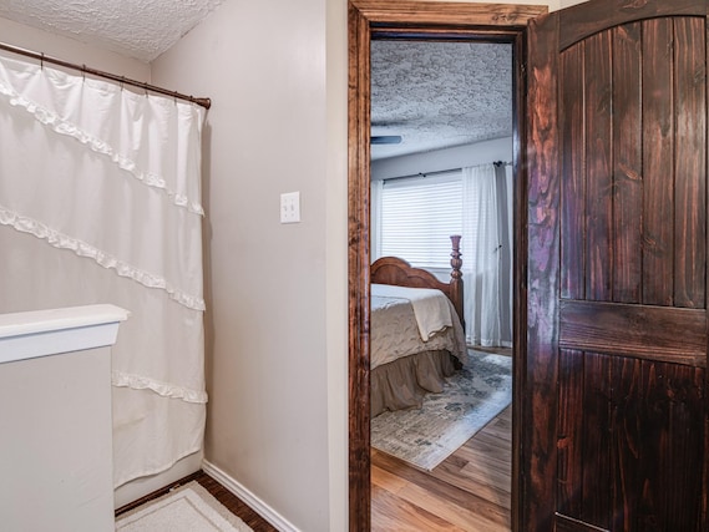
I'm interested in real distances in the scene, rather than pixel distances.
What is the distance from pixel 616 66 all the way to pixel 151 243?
6.35ft

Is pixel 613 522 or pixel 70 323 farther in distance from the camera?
pixel 613 522

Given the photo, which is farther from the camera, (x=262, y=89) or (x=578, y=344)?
(x=262, y=89)

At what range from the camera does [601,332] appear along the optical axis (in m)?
1.28

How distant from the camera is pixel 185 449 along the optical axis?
1.85m

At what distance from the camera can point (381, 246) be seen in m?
5.44

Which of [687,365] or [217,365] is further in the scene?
[217,365]

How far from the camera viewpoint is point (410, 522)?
1608mm

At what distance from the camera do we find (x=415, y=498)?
1.76m

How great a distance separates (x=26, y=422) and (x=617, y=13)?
1.92 m

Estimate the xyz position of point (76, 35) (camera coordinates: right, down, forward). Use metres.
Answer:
(-1.48, -1.23, 2.00)

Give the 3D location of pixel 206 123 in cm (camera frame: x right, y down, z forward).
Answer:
(-75, -72, 190)

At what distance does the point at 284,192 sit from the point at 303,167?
0.47ft

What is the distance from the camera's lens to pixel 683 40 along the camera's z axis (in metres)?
1.14

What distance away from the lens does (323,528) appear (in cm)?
137

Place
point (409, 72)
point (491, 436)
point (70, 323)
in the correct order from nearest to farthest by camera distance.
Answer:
point (70, 323)
point (491, 436)
point (409, 72)

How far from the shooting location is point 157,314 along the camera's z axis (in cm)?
173

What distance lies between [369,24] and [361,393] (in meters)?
1.36

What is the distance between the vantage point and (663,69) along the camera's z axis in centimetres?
117

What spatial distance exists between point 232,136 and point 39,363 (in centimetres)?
129

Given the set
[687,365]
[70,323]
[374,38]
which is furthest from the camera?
[374,38]

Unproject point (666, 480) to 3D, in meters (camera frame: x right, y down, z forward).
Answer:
(1.00, 0.69, 1.19)

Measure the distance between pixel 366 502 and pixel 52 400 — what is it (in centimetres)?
114
